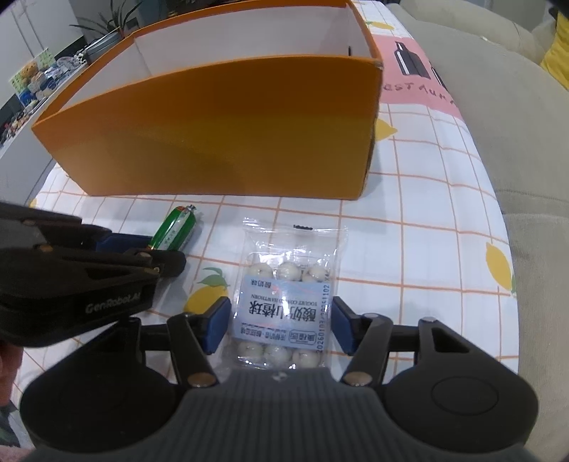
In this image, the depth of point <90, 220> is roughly 23.0 cm.
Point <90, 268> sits 8.6 cm from the camera.
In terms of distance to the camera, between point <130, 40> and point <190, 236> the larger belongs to point <130, 40>.
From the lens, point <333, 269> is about 17.4 cm away.
